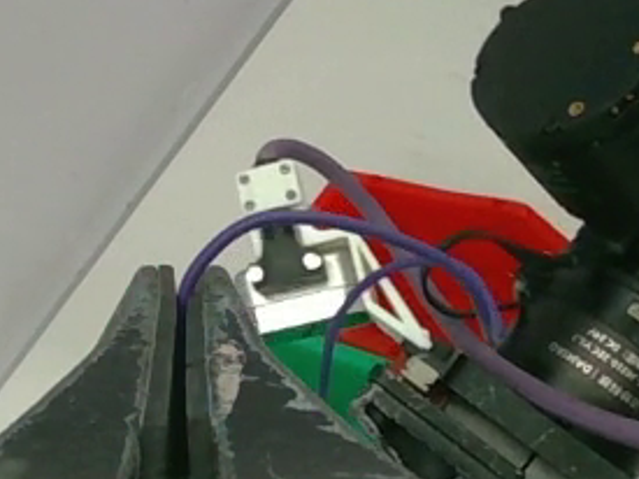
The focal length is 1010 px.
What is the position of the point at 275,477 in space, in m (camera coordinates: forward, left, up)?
(0.076, 0.004, -0.018)

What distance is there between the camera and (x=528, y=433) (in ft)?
0.952

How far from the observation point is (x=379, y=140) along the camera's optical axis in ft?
2.652

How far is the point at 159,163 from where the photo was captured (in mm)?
942

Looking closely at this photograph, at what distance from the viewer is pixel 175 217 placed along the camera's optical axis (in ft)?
2.784

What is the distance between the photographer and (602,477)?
288 millimetres

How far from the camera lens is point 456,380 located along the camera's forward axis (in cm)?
29.7

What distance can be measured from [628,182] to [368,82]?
0.602 meters

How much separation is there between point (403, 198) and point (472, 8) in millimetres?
303

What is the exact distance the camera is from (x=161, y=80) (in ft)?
3.055

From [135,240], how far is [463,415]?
59.2 centimetres

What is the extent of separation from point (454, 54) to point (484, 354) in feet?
1.907

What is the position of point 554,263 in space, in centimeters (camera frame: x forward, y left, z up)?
(31.6, -7.0, -0.7)

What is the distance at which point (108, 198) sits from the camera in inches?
35.30

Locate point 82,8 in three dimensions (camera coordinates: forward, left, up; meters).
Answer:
(0.848, 0.208, 0.202)

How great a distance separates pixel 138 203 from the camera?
35.34 inches
